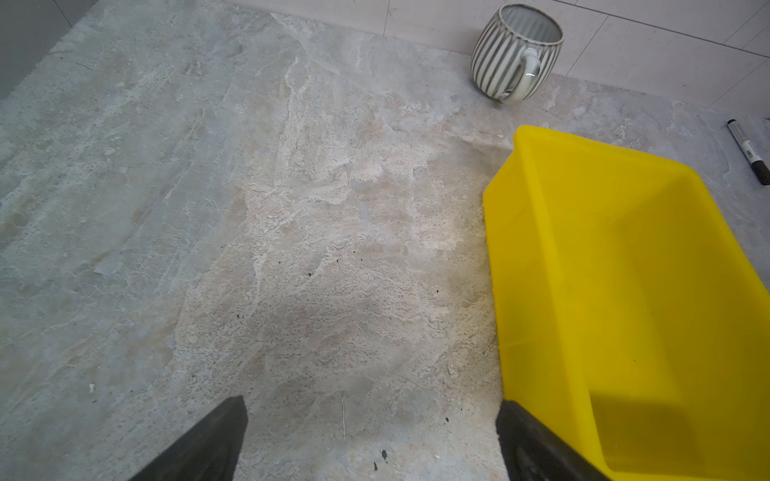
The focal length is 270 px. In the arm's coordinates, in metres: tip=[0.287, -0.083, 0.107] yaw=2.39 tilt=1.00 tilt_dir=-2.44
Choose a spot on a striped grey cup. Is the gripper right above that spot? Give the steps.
Striped grey cup: at (517, 50)
Spot straight below the gripper: (353, 401)
Offset right in the picture ≈ 0.161 m
Offset up in the picture ≈ 0.318 m
Picture right, in the arm's axes = (cos(yaw), sin(yaw)) = (cos(2.39), sin(2.39)) = (-0.731, 0.683)
Picture up, in the arm's axes = (-sin(yaw), cos(yaw)) = (-0.683, -0.731)
Move = offset right × picture right + offset up × picture up = 0.161 × (-0.731, 0.683) + 0.318 × (-0.683, -0.731) = (-0.335, -0.122) m
Goal = tip + move = (0.287, -0.083) + (-0.335, -0.122) = (-0.048, -0.205) m
Length of the move = √((-0.335)² + (-0.122)²) = 0.357 m
Lined up (within 0.02 m)? 0.357 ≥ 0.02, so no
